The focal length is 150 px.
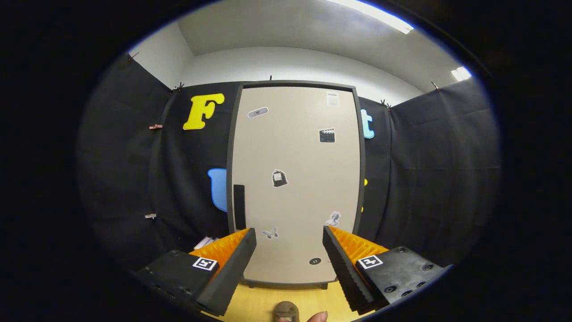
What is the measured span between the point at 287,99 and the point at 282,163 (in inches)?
8.42

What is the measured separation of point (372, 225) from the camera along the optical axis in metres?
1.10

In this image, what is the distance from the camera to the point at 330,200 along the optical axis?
379 mm

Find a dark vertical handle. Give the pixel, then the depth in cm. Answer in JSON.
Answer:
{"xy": [239, 207], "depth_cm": 36.6}

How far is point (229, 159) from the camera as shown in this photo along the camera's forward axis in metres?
0.38

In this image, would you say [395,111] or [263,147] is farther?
[395,111]

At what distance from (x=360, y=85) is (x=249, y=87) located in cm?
147.3

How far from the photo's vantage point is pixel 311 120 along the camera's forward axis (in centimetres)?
38.6

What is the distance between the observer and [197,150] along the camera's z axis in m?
0.83

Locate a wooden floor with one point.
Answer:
[263,303]

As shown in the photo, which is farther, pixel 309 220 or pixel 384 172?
pixel 384 172

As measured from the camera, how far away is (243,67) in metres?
1.03

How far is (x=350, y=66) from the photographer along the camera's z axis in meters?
1.24

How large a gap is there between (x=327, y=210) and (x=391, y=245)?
102.5 cm

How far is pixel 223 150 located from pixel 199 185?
0.32 m

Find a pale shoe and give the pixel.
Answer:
(204, 243)

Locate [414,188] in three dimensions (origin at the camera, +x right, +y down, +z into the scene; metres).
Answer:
(0.871, 0.174, 0.741)

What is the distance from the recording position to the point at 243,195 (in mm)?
367

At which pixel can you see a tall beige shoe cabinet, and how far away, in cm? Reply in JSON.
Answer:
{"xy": [297, 179], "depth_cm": 37.9}

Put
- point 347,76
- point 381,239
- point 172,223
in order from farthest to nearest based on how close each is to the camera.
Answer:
point 347,76
point 381,239
point 172,223

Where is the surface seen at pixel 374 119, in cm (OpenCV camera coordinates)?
(75.0, -48.4, 108.0)
